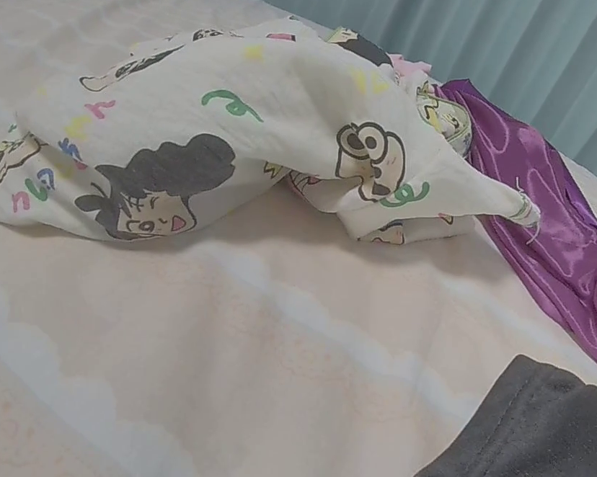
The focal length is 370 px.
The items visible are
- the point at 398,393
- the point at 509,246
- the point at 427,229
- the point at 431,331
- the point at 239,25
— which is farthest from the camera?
the point at 239,25

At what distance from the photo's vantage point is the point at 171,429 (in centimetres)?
9.8

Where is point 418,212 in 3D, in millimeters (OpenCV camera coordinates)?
(56, -13, 173)

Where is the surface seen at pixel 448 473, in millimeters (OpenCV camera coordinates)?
(41, 69, 90)

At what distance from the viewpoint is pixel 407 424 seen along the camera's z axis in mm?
112

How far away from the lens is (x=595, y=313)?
173mm

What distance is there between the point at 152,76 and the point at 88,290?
7.9cm

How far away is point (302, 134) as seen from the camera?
156mm

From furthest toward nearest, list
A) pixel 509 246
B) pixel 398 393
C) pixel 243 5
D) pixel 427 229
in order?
pixel 243 5, pixel 509 246, pixel 427 229, pixel 398 393

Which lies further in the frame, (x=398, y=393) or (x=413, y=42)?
(x=413, y=42)

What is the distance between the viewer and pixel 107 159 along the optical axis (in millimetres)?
134

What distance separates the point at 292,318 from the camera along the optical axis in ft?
0.47

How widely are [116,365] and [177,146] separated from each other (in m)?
0.07

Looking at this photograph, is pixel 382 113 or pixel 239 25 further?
pixel 239 25

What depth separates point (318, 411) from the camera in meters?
0.11

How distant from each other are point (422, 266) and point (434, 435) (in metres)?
0.10

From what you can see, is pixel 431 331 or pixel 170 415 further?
pixel 431 331

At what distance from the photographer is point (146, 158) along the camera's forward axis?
13.5 cm

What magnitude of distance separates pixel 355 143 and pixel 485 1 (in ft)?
4.83

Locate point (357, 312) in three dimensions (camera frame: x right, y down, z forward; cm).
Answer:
(2.4, 3.0, 15.4)

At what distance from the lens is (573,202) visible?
11.10 inches

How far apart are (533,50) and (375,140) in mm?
1438

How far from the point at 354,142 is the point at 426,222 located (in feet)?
0.24
